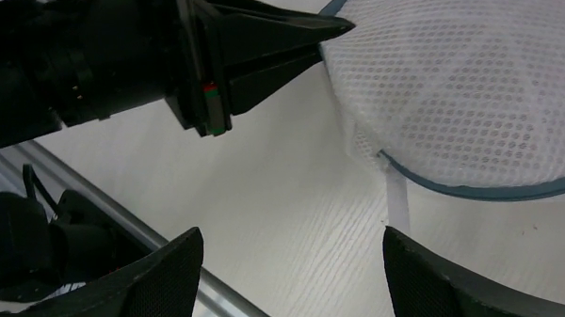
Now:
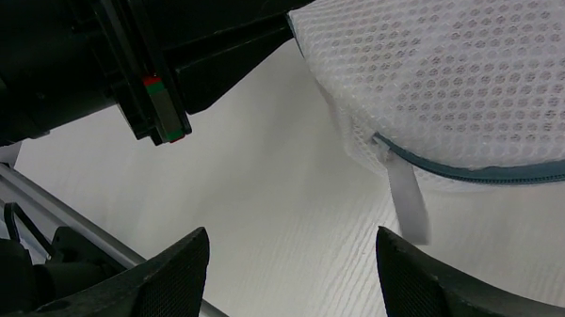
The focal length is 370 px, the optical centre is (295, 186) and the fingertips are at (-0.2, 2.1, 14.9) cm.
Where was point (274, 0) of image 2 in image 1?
[311, 32]
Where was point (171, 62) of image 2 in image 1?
[227, 75]
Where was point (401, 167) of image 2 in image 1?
[396, 177]
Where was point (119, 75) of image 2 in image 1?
[183, 81]
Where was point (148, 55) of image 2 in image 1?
[211, 69]
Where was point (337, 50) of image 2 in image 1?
[359, 82]
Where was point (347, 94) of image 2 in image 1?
[363, 118]
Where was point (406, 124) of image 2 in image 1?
[405, 147]
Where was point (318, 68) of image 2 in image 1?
[343, 94]
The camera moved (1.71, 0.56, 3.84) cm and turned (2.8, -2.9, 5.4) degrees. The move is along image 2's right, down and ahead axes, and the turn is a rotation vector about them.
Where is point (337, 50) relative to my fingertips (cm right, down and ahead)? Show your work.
Same point in image 1: (359, 82)
Lens distortion: small
Without the rotation = (359, 82) rotated by (-2.8, 2.9, -5.4) degrees = (368, 94)
Parallax in y = 94 - 50 = 44 px
Pixels from centre = 94 - 186 = -92 px
Depth = (focal length * move down - pixels from centre * move ahead) / parallax = (370 * 0.56 - (-92) * 3.84) / 44 = (207.2 - (-353.28)) / 44 = 560.48 / 44 = 12.7 cm
Right of the camera = (x - centre x) * depth / focal length = (337 - 295) * 12.7 / 370 = 1.4 cm
Down from the camera = (y - centre y) * depth / focal length = (50 - 186) * 12.7 / 370 = -4.7 cm
From the fingertips = (right, down, depth) - fingertips = (1.4, -4.7, 12.7) - (-0.2, 2.1, 14.9) = (1.6, -6.8, -2.2) cm
Between the fingers? no
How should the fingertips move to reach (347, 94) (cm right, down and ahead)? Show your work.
Same point in image 1: (363, 118)
Lens distortion: small
Without the rotation = (363, 118) rotated by (-2.8, 2.9, -5.4) degrees = (376, 129)
Parallax in y = 129 - 94 = 35 px
Pixels from centre = 129 - 186 = -57 px
Depth = (focal length * move down - pixels from centre * move ahead) / parallax = (370 * 0.56 - (-57) * 3.84) / 35 = (207.2 - (-218.88)) / 35 = 426.08 / 35 = 12.2 cm
Right of the camera = (x - centre x) * depth / focal length = (347 - 295) * 12.2 / 370 = 1.7 cm
Down from the camera = (y - centre y) * depth / focal length = (94 - 186) * 12.2 / 370 = -3.0 cm
From the fingertips = (right, down, depth) - fingertips = (1.7, -3.0, 12.2) - (-0.2, 2.1, 14.9) = (1.9, -5.1, -2.7) cm
Between the fingers? no
